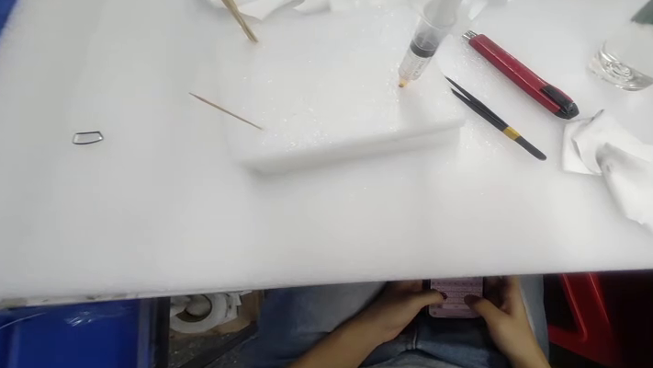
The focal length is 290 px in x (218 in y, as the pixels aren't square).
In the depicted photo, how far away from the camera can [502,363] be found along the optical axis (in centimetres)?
27.7

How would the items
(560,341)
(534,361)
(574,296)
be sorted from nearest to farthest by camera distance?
1. (534,361)
2. (574,296)
3. (560,341)

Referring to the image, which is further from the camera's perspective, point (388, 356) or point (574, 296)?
point (574, 296)

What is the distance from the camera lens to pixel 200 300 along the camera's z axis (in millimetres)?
791

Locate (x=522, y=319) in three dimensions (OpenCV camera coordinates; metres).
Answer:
(0.206, 0.195, 0.262)

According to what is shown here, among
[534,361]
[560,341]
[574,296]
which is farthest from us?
[560,341]

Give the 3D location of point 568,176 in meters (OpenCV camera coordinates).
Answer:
(0.183, -0.009, 0.182)

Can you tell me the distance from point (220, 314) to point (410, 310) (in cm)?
61.6

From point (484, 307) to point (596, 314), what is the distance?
340mm

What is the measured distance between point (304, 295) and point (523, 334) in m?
0.237

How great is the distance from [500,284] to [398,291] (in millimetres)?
129

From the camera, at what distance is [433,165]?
0.691 feet

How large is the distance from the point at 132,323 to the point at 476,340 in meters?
0.441

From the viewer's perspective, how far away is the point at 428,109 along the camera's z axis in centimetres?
18.7

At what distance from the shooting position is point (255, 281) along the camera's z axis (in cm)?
21.8

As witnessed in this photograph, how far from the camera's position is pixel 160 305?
0.522 meters

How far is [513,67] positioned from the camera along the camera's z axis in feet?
0.708

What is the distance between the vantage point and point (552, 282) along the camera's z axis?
478mm

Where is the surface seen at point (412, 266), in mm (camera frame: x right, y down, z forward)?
(58, 76, 193)

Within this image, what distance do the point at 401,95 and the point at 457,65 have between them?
0.097 metres

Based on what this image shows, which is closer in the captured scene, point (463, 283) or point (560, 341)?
point (463, 283)

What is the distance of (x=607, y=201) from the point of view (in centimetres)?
17.0
